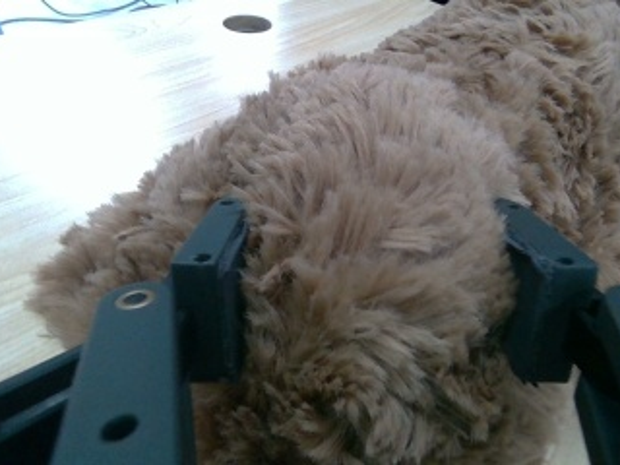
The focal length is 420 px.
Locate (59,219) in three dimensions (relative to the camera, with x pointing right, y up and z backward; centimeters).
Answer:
(-13.4, 0.7, -23.4)

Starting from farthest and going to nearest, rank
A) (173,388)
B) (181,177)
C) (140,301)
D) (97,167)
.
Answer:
(97,167), (181,177), (140,301), (173,388)

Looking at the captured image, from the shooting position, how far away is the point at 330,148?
0.090 m

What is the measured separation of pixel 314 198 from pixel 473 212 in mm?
33

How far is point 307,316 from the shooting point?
81 mm

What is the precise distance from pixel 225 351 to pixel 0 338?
0.157 metres

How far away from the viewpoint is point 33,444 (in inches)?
2.51

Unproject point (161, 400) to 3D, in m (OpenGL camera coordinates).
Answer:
(-0.018, -0.021, -0.054)

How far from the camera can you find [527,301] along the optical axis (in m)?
0.076

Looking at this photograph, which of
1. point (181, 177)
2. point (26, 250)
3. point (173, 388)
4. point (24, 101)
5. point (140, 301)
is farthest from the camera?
point (24, 101)

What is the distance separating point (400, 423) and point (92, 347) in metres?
0.052

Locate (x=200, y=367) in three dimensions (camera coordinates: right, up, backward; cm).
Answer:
(-2.1, -2.6, -8.1)

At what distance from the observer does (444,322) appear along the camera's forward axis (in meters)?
0.077

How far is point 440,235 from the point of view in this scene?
82mm

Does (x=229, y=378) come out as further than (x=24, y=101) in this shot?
No

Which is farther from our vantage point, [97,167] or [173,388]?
[97,167]

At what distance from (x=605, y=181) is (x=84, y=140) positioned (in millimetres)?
292

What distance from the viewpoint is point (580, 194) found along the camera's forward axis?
0.127 m

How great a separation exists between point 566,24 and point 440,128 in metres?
0.104

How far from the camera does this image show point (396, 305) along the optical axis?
0.255 ft

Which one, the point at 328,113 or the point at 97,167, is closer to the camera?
the point at 328,113

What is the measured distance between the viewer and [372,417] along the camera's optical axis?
72 mm
